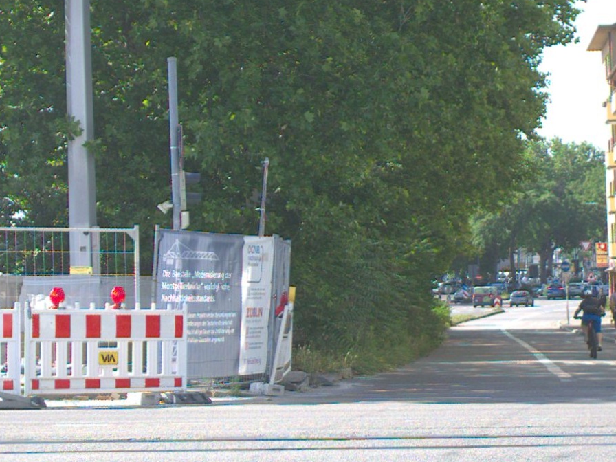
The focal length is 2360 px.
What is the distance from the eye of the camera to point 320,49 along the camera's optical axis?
1454 inches

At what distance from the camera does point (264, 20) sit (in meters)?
34.0

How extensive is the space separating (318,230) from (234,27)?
4.39m

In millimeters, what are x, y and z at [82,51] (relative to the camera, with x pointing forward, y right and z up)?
(35300, -3379, 2668)

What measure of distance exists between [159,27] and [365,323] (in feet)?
32.6

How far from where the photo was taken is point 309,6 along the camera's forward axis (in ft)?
111

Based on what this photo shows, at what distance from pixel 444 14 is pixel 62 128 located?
19.8 ft

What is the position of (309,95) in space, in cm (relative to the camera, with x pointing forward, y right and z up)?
(3387, 3, 192)

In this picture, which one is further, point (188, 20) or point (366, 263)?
point (366, 263)

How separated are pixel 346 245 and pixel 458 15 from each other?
13.9 ft

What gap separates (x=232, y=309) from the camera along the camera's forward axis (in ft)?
91.0

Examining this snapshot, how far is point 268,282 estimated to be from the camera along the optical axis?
28.8 meters

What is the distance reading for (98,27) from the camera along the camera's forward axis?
113 feet

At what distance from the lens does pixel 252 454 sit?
15.9 m

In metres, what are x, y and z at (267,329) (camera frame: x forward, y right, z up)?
(28.82, -0.49, -1.20)

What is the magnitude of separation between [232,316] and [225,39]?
6552 millimetres

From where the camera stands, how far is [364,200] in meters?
36.3

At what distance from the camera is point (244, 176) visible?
3491 centimetres

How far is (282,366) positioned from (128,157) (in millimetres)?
6761
